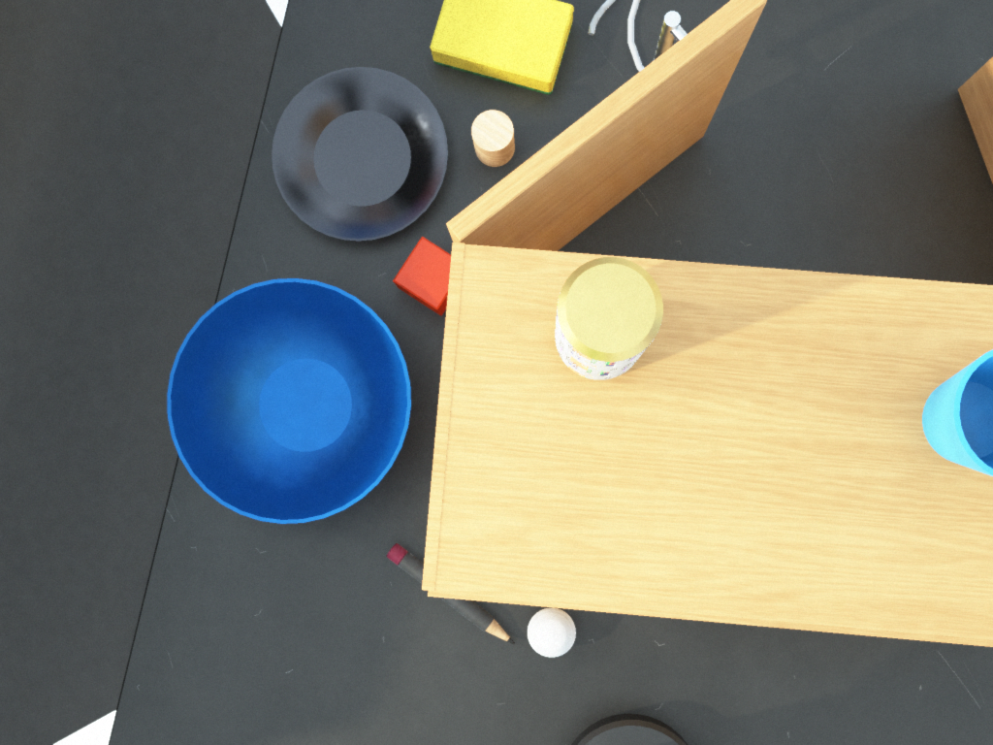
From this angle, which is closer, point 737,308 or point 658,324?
point 658,324

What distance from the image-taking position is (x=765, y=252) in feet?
3.636

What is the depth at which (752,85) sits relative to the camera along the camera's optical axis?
44.10 inches

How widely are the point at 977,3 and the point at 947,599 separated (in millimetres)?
592

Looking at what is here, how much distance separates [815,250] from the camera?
1107 millimetres

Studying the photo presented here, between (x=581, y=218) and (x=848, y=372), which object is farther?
(x=581, y=218)

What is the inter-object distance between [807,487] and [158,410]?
113.7cm

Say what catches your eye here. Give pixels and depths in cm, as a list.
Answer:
- sponge [504, 40]: 109.2 cm
- block [426, 275]: 107.2 cm

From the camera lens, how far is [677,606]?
76.8cm

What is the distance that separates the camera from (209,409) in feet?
3.561

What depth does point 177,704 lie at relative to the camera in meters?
1.097

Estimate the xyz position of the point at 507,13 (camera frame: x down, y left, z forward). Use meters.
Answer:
(-0.302, -0.009, 1.094)

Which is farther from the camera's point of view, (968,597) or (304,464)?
(304,464)

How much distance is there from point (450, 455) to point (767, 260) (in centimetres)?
44.1

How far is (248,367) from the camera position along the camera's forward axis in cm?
110.6

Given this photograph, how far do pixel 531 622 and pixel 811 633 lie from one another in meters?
0.233

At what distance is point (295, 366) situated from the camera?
111.1cm

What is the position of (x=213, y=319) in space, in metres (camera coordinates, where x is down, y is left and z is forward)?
(-0.043, 0.229, 1.055)
